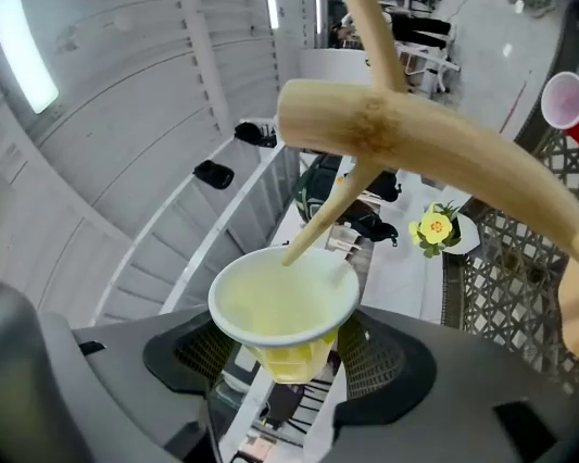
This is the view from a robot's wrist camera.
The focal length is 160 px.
camera range to the surface at (x=276, y=214) (feet) = 4.3
Distance (the surface at (x=276, y=214), the surface at (x=139, y=220)) (feet) = 5.0
distance from the surface at (x=266, y=359) to the surface at (x=236, y=98) (feet) = 10.0
viewer distance to the surface at (x=139, y=220) (feet) = 4.6
